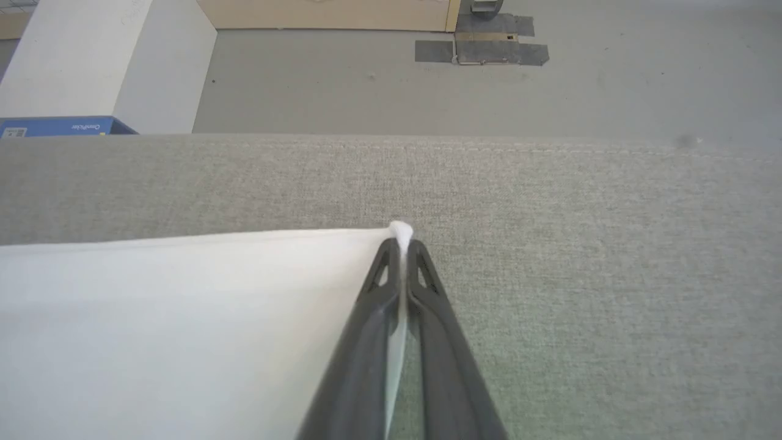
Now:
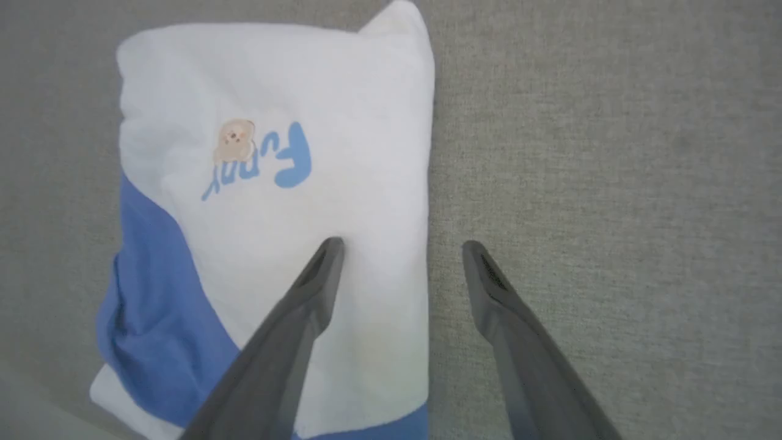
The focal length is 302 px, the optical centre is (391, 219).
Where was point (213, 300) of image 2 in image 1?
out of view
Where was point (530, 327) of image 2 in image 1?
on the gripper
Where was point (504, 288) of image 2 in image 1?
on the gripper
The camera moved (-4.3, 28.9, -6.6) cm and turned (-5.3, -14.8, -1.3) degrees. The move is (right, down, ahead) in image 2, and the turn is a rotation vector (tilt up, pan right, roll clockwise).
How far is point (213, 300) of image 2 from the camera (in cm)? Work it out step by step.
In image 1: out of view, so can't triangulate
Depth ≈ 12.8 cm
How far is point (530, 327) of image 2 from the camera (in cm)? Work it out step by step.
In image 1: it moves with the camera, so can't triangulate
Depth ≈ 7.2 cm
